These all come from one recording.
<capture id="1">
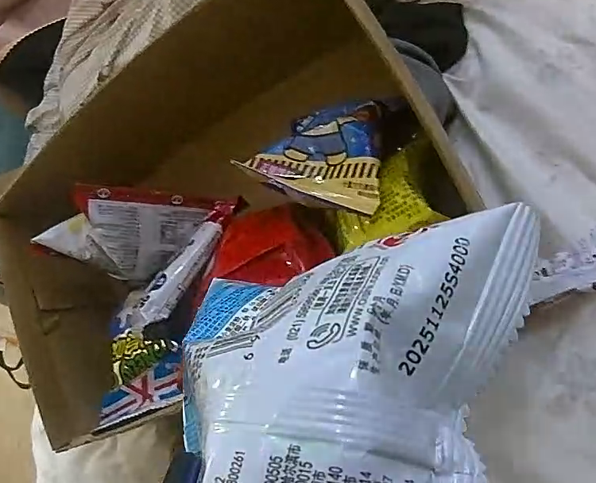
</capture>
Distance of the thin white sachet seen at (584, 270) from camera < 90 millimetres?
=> nope
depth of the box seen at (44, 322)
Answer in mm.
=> About 304 millimetres from the camera.
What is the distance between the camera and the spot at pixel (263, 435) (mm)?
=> 80 millimetres or so.
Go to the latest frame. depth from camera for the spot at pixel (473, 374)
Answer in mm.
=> About 88 millimetres.
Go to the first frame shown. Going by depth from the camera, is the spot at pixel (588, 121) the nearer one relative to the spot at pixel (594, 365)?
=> nope
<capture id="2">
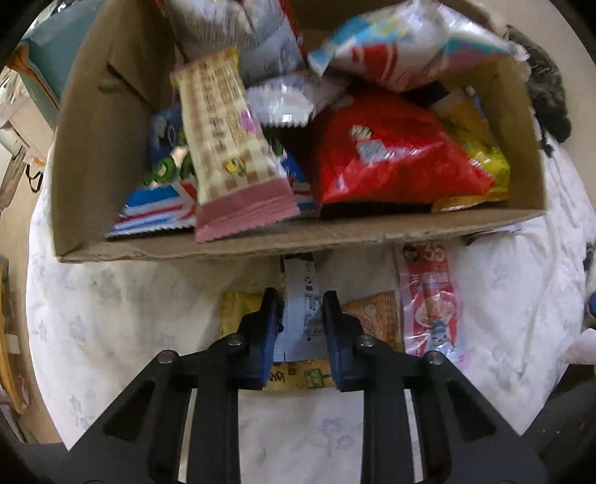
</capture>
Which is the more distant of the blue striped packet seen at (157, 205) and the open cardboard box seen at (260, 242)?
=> It's the blue striped packet.
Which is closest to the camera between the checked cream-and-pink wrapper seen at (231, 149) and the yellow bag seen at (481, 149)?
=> The checked cream-and-pink wrapper is nearer.
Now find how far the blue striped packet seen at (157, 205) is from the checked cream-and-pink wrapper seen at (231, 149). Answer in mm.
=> It comes to 51 millimetres.
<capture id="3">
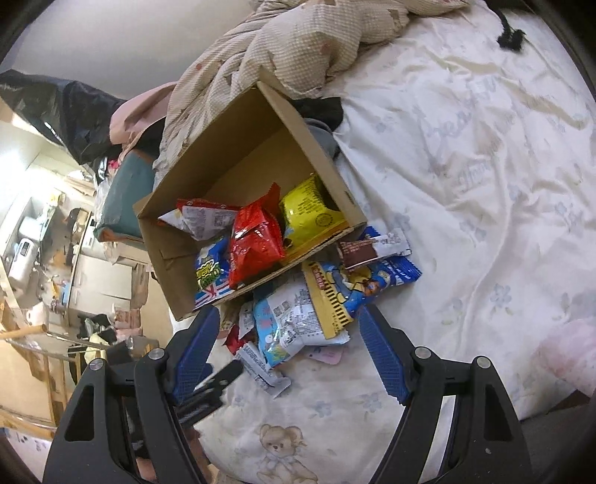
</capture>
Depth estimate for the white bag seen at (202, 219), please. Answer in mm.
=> The depth is 295 millimetres.
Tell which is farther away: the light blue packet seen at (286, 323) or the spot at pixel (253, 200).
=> The spot at pixel (253, 200) is the more distant one.
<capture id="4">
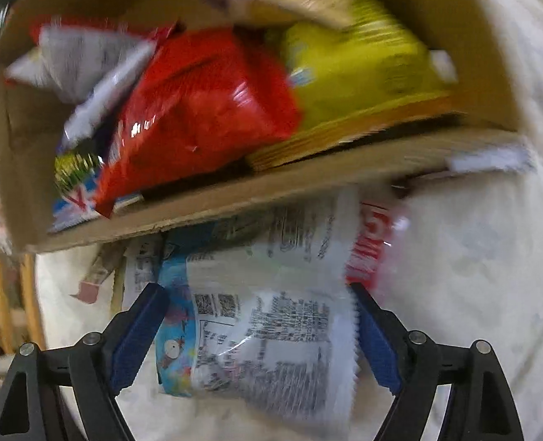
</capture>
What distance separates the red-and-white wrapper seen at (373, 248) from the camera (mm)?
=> The red-and-white wrapper seen at (373, 248) sits about 127 millimetres away.
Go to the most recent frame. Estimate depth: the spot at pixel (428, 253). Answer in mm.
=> It's about 116 millimetres away.
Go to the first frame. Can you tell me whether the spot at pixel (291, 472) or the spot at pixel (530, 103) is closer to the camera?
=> That would be the spot at pixel (291, 472).
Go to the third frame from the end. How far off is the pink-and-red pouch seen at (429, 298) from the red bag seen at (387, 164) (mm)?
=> 107 millimetres or so.
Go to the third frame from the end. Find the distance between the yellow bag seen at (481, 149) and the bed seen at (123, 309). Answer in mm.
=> Somewhere around 266 millimetres.
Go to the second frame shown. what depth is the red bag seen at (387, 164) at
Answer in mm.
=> 88 millimetres or so.
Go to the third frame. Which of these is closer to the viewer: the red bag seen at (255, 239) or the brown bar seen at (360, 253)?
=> Should be the brown bar.
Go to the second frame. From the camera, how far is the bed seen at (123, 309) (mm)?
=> It's roughly 117 millimetres from the lens.
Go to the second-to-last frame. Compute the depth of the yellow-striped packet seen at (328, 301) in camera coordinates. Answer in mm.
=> I'd say 202 millimetres.
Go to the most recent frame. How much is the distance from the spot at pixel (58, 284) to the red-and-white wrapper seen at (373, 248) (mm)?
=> That's roughly 331 millimetres.
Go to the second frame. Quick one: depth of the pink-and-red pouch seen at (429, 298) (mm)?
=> Roughly 142 millimetres.
